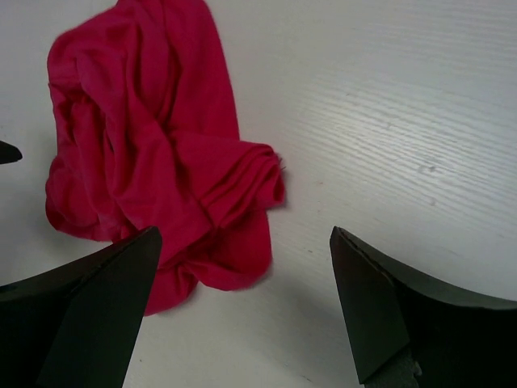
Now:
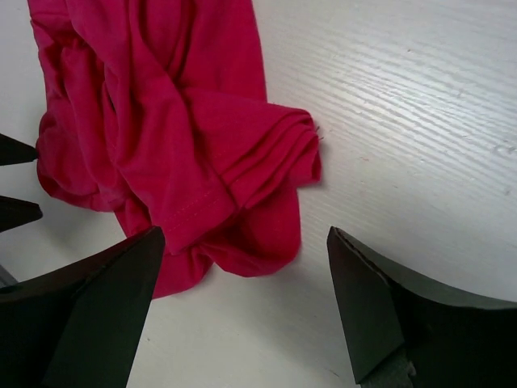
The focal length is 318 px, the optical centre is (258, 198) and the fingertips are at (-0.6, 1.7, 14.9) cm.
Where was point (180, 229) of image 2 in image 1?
[165, 245]
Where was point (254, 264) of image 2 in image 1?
[232, 279]
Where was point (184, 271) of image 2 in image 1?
[172, 288]
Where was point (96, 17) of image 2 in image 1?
[100, 79]
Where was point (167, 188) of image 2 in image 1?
[154, 212]
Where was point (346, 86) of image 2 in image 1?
[302, 124]
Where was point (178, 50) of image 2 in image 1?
[166, 101]
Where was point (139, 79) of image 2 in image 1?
[133, 125]
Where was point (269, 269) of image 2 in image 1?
[245, 283]
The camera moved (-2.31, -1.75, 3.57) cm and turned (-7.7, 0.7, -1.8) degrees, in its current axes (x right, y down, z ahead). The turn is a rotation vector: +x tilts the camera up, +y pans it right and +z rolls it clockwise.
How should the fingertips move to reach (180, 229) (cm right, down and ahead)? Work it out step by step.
Same point in image 1: (165, 245)
Lens distortion: small
Without the rotation = (165, 245) rotated by (7.7, -0.7, 1.8) degrees = (161, 199)
Parallax in y = 199 - 229 = -30 px
Pixels from centre = 199 - 198 = 1 px
Depth = (focal length * move down - pixels from centre * move ahead) / parallax = (318 * (-1.75) - 1 * 3.57) / (-30) = (-556.5 - 3.57) / (-30) = -560.07 / (-30) = 18.7 cm
Right of the camera = (x - centre x) * depth / focal length = (180 - 258) * 18.7 / 318 = -4.6 cm
Down from the camera = (y - centre y) * depth / focal length = (229 - 198) * 18.7 / 318 = 1.8 cm
Offset = (right, down, depth) - fingertips = (-4.6, 1.8, 18.7) - (-0.6, 1.7, 14.9) = (-4.0, 0.1, 3.8) cm
Is that point where the fingertips would close? no
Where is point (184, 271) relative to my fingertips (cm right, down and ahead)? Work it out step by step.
Same point in image 1: (172, 288)
Lens distortion: small
Without the rotation = (172, 288) rotated by (7.7, -0.7, 1.8) degrees = (168, 241)
Parallax in y = 241 - 271 = -30 px
Pixels from centre = 241 - 198 = 43 px
Depth = (focal length * move down - pixels from centre * move ahead) / parallax = (318 * (-1.75) - 43 * 3.57) / (-30) = (-556.5 - 153.51) / (-30) = -710.01 / (-30) = 23.7 cm
Right of the camera = (x - centre x) * depth / focal length = (184 - 258) * 23.7 / 318 = -5.5 cm
Down from the camera = (y - centre y) * depth / focal length = (271 - 198) * 23.7 / 318 = 5.4 cm
Offset = (right, down, depth) - fingertips = (-5.5, 5.4, 23.7) - (-0.6, 1.7, 14.9) = (-4.9, 3.7, 8.8) cm
Is that point where the fingertips would close? no
